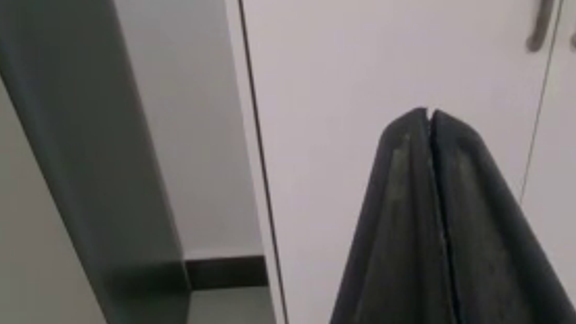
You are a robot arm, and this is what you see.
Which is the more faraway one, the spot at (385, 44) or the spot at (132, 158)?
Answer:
spot at (132, 158)
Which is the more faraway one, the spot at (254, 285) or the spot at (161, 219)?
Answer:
spot at (254, 285)
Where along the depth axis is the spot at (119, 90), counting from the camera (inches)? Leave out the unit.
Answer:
32.9
